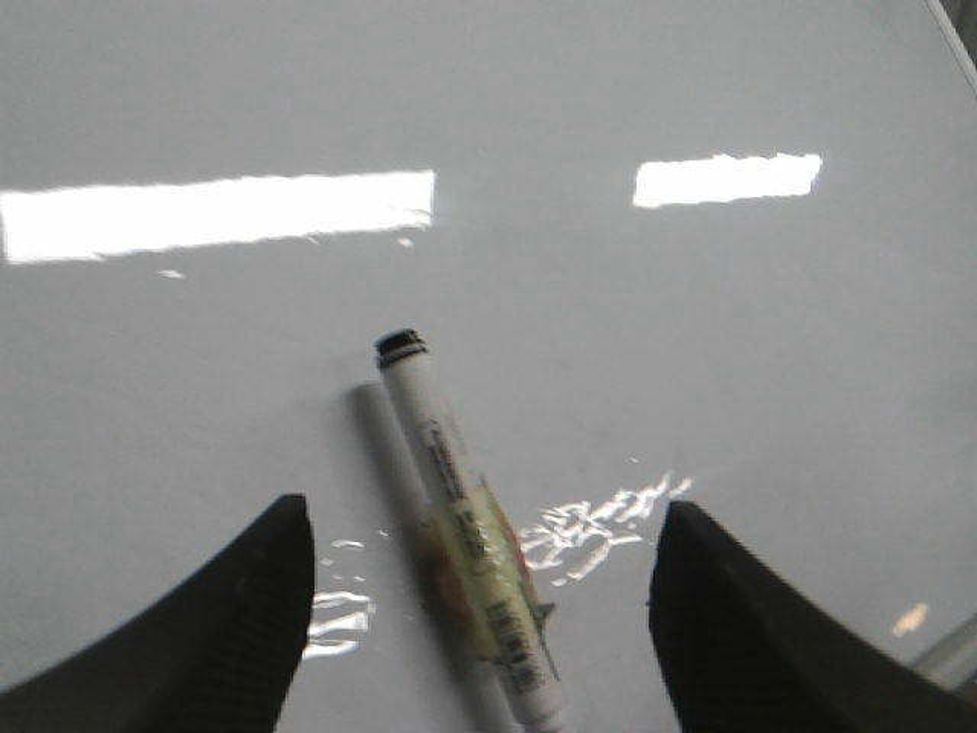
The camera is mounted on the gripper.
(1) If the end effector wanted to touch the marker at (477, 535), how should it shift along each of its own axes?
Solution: left by 2 mm, then down by 50 mm, then forward by 74 mm
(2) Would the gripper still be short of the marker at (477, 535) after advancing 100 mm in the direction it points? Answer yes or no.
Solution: no
